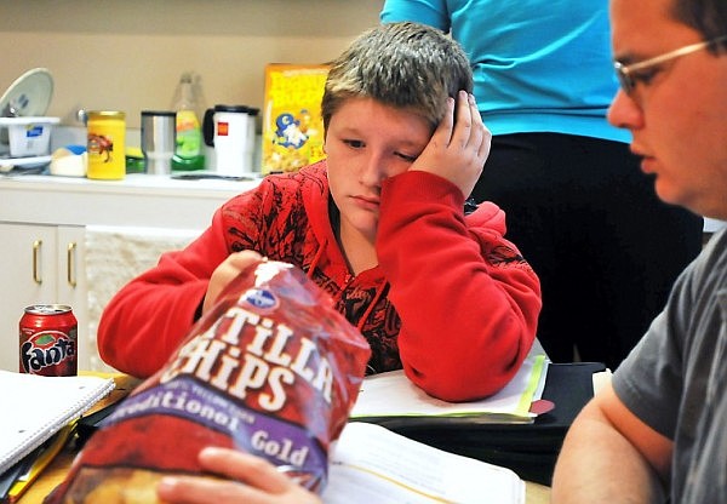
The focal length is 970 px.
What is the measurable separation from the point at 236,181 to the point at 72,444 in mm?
1927

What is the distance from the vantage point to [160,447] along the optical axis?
653mm

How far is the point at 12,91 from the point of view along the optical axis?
300 cm

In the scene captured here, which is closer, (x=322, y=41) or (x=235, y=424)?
(x=235, y=424)

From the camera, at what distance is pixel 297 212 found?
4.71 feet

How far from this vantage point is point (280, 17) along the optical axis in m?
3.17

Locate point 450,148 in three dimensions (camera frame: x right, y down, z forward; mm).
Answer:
(116, -138, 1299)

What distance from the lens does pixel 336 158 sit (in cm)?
132

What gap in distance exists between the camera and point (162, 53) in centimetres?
326

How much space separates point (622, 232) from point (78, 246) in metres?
1.72

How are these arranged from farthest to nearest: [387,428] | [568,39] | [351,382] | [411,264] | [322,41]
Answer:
1. [322,41]
2. [568,39]
3. [411,264]
4. [387,428]
5. [351,382]

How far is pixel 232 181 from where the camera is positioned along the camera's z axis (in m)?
2.92

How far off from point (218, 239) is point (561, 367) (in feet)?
1.70

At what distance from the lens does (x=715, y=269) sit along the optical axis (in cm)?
87

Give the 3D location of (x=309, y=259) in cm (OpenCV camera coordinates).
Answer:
(-8, 1, 140)

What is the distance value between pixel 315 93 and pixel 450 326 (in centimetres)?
189

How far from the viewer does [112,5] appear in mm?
3262

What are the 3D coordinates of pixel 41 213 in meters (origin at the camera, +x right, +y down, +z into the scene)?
(-0.94, -0.11, 2.85)

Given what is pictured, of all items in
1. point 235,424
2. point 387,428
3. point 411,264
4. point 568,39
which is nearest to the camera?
point 235,424

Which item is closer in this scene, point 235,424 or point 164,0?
point 235,424

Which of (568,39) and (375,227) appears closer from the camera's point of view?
(375,227)

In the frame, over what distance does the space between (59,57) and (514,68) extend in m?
2.11

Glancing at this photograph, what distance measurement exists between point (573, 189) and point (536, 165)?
0.08 m
